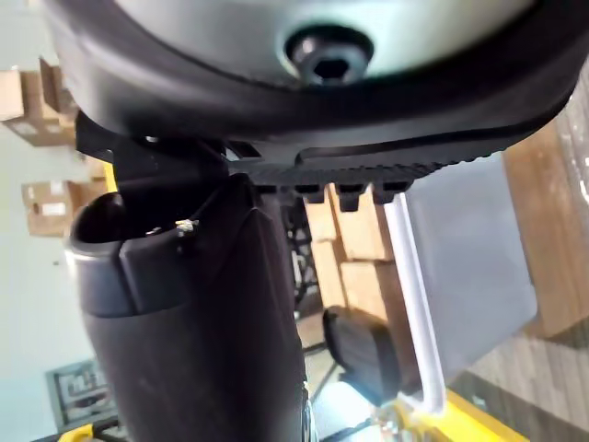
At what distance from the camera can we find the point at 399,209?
437 mm

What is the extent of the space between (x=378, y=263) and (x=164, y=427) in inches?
19.39

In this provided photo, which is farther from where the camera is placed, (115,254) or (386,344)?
(386,344)

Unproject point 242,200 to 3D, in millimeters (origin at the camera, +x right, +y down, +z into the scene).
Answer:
(-14, -6, 67)

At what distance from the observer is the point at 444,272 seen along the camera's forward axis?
50.2 centimetres

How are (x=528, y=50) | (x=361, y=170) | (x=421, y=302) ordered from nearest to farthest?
(x=528, y=50)
(x=361, y=170)
(x=421, y=302)

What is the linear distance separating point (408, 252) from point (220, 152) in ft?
1.416

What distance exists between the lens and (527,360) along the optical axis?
0.862m

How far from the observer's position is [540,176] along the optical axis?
0.635m

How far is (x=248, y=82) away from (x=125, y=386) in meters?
0.063

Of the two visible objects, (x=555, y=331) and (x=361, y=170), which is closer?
(x=361, y=170)

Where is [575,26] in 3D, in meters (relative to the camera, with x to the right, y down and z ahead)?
(0.045, -0.033, 0.044)

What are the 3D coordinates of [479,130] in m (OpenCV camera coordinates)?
(0.039, -0.021, 0.061)

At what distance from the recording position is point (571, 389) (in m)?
0.756

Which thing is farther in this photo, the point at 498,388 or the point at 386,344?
the point at 498,388

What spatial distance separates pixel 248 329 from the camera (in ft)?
0.207

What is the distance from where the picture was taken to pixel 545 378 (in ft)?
2.693

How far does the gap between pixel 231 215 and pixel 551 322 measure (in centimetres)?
101.9

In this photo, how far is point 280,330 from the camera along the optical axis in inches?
2.92

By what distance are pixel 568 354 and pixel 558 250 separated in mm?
309

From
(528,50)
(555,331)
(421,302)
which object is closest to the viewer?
(528,50)

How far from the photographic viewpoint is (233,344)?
6.0cm

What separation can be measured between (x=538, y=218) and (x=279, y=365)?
801mm
